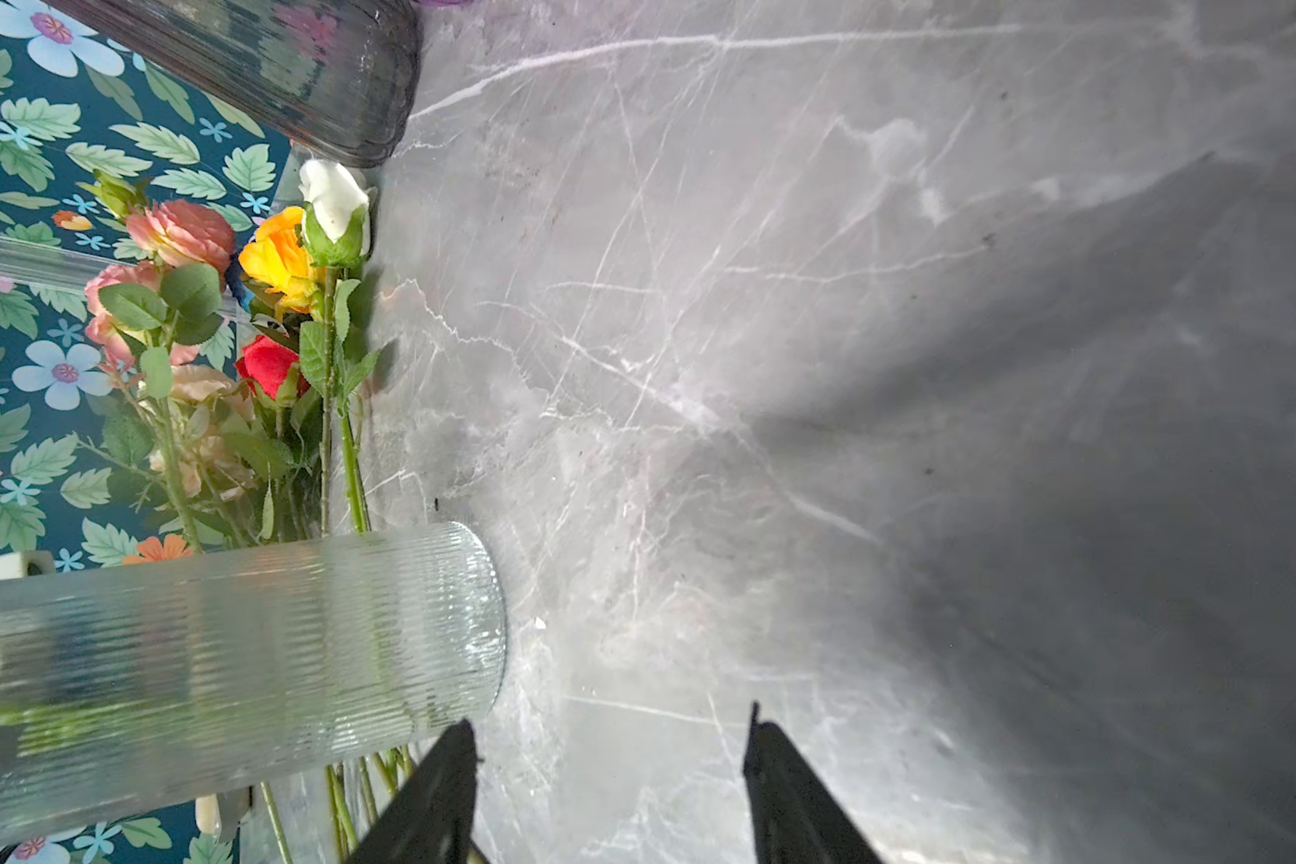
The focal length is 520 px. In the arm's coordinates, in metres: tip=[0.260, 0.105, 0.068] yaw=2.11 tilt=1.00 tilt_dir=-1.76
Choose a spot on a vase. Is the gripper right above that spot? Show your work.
Vase: at (30, 708)
Spot straight below the gripper: (771, 684)
Gap right in the picture ≈ -0.143 m
Gap up in the picture ≈ -0.009 m
Picture right, in the arm's axes = (cos(yaw), sin(yaw)) = (cos(2.11), sin(2.11)) = (-0.513, 0.858)
Picture up, in the arm's axes = (-sin(yaw), cos(yaw)) = (-0.858, -0.513)
Move = gap right × picture right + gap up × picture up = -0.143 × (-0.513, 0.858) + (-0.009) × (-0.858, -0.513) = (0.081, -0.118) m
Goal = tip + move = (0.260, 0.105) + (0.081, -0.118) = (0.341, -0.013) m
Distance to move = √(0.081² + (-0.118)²) = 0.143 m
Lined up (within 0.02 m)? 0.143 ≥ 0.02, so no
